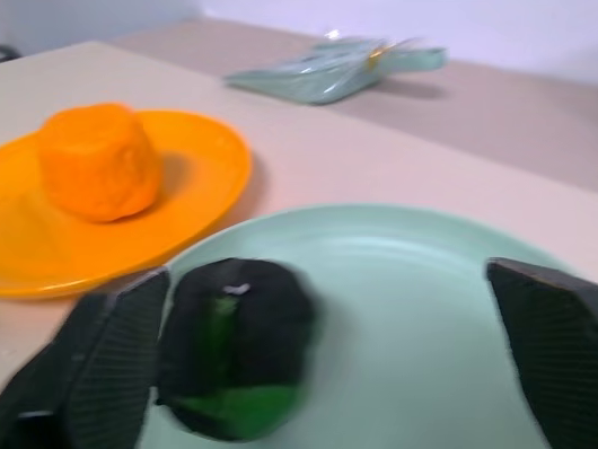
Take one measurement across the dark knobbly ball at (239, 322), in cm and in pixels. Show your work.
True span ≈ 6.1 cm
Opposite edges: (214, 437), (254, 259)
Span in the image = √((254 − 214)² + (437 − 259)²) = 182 px
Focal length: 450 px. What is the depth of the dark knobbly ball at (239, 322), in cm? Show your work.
Distance = focal length × true span ÷ span in the image = 450 × 6.1 ÷ 182 = 15.1 cm
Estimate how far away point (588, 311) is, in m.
0.07
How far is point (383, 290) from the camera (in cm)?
19.1
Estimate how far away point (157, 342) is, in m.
0.09
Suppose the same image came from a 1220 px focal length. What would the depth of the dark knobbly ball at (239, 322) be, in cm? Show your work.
Distance = focal length × true span ÷ span in the image = 1220 × 6.1 ÷ 182 = 40.9 cm
